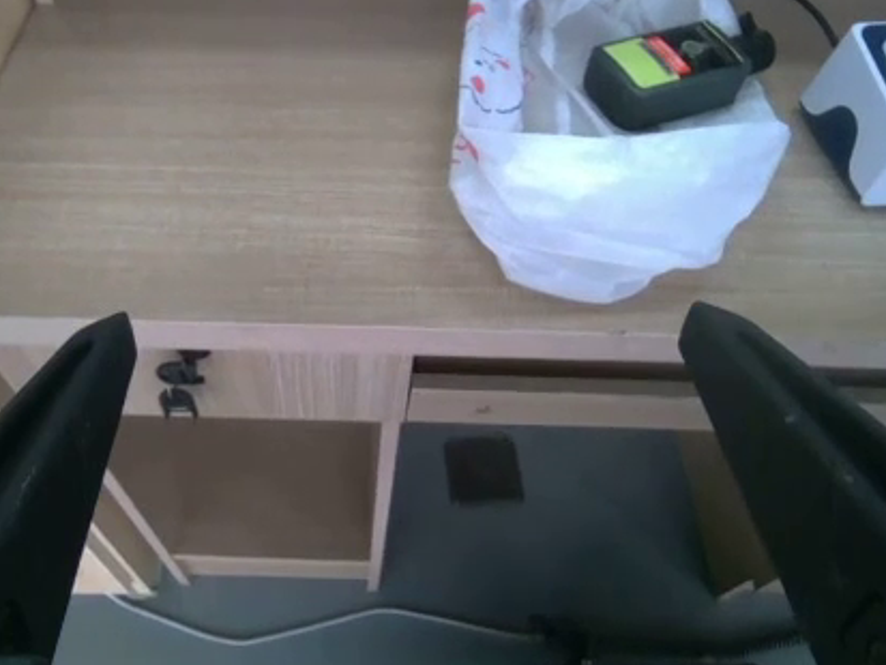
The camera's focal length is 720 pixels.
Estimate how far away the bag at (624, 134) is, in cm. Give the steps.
Real size ≈ 18.8 cm
Endpoints: (455, 134), (790, 134)
Size in pixels = 790 - 455 = 335 px
Distance from the camera = focal length · real size / size in pixels = 720 · 18.8 / 335 = 40.4 cm
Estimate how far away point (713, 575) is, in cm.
104.1
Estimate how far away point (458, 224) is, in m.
0.462
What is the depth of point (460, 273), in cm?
43.9
